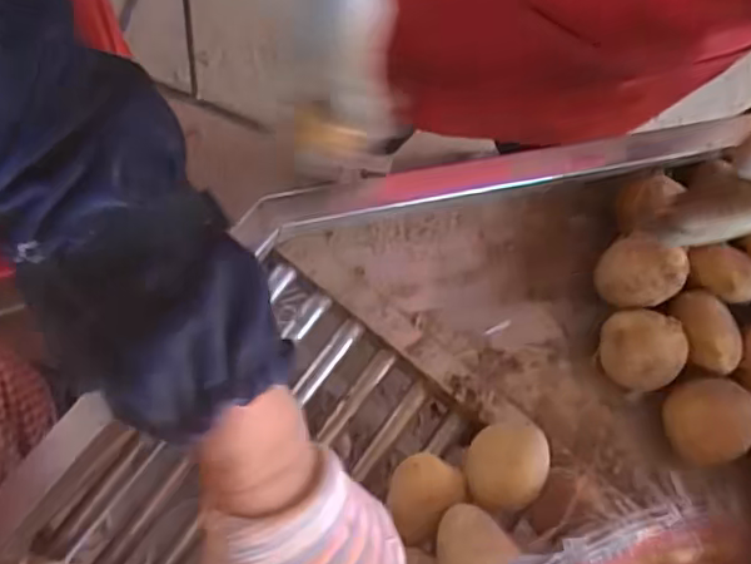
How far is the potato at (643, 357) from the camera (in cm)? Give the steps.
Opposite edges: (597, 352), (689, 352)
Physical size: about 6.8 cm
Size in pixels = 689 - 597 = 92 px
Focal length: about 740 px
Distance from the camera = focal length * physical size / size in pixels = 740 * 6.8 / 92 = 54.7 cm
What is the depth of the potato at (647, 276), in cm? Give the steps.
Opposite edges: (593, 271), (689, 271)
Physical size: about 7.2 cm
Size in pixels = 689 - 593 = 96 px
Distance from the camera = focal length * physical size / size in pixels = 740 * 7.2 / 96 = 55.5 cm
